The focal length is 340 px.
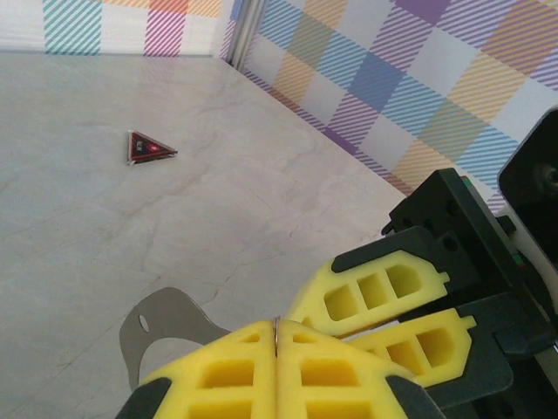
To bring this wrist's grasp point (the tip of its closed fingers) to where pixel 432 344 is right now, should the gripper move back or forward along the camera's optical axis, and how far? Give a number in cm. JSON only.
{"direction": "forward", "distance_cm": 2.0}

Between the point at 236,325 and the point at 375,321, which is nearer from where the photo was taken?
the point at 375,321

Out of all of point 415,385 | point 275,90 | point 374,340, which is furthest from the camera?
point 275,90

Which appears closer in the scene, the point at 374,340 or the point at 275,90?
the point at 374,340

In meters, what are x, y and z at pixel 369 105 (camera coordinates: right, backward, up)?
(0.197, -0.709, 0.219)

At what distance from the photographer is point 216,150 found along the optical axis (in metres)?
0.502

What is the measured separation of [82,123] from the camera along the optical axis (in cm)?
42.9

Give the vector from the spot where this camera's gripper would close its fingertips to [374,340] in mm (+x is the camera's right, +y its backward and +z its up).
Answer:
(32, -17, -7)

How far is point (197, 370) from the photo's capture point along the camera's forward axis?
6.7 centimetres

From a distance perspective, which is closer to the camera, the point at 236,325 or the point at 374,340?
the point at 374,340

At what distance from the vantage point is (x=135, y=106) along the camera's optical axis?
19.96 inches

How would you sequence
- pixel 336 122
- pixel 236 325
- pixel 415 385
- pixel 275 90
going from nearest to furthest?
pixel 415 385 → pixel 236 325 → pixel 336 122 → pixel 275 90

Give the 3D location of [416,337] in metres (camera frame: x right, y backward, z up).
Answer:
(0.046, -0.109, -0.041)

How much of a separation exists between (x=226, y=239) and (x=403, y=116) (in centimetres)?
48.1

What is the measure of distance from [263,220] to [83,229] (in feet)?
0.652

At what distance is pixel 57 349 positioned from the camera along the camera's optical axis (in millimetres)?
238

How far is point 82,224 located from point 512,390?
1.106 ft

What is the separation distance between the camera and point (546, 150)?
0.313 ft

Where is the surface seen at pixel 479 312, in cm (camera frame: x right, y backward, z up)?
(6.7, -11.0, -3.3)

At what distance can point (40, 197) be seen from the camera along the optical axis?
12.77 inches

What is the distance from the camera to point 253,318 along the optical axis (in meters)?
0.319

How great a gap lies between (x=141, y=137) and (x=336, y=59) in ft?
1.542

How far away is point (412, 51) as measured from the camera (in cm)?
63.1

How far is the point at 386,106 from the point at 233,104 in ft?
1.011

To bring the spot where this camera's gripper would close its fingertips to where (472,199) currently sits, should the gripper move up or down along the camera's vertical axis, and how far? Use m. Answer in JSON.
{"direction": "up", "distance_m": 0.039}

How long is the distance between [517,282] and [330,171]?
0.487 metres

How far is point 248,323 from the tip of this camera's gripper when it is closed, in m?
0.231
